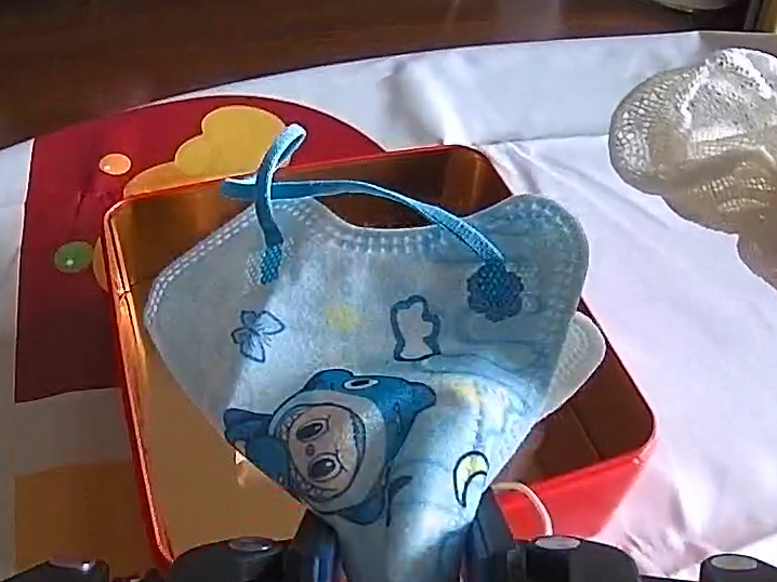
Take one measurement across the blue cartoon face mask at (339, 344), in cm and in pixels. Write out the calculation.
Physical size ≈ 7.4 cm
Endpoints: (181, 256), (520, 446)
Size in pixels = √((520 − 181)² + (446 − 256)²) = 389 px
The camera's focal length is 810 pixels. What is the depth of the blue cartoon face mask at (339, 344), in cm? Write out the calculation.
Depth = focal length × physical size / size in pixels = 810 × 7.4 / 389 = 15.4 cm
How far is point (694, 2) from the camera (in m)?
1.720
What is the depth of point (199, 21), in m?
1.499
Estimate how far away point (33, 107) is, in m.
1.294
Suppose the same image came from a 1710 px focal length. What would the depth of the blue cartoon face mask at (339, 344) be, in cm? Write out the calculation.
Depth = focal length × physical size / size in pixels = 1710 × 7.4 / 389 = 32.5 cm
